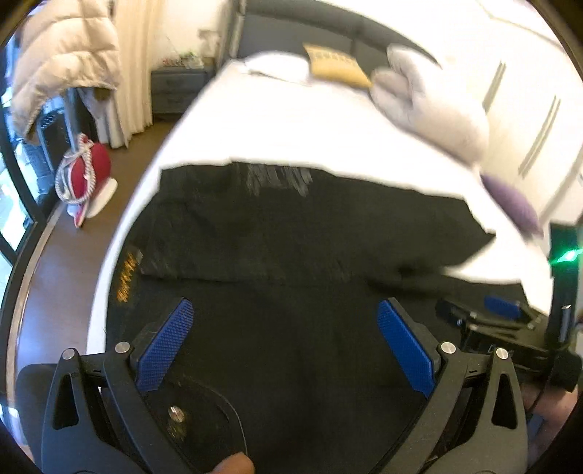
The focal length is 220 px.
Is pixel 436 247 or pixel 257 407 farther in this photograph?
pixel 436 247

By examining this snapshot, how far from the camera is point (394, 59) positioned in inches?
37.44

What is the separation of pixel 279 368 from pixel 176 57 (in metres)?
2.251

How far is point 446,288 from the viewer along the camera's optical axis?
0.304 meters

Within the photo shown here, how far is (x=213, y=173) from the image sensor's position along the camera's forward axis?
0.342 meters

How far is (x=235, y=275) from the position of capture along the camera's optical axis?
0.802ft

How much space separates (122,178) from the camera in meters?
1.039

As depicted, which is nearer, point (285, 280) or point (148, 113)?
point (285, 280)

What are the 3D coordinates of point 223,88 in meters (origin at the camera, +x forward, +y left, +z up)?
(0.769, 0.253, 0.615)

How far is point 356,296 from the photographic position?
26.2 centimetres

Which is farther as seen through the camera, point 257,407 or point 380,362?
point 380,362

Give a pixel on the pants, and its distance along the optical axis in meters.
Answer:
(292, 237), 0.296 meters

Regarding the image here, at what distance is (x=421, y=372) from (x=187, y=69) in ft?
6.441

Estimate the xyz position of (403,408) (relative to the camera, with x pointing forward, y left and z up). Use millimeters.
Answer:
(175, -139, -199)

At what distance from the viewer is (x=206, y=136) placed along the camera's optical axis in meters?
0.450

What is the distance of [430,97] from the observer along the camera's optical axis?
749 mm

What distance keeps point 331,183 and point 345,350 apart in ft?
0.922

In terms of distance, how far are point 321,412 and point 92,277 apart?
0.967 metres
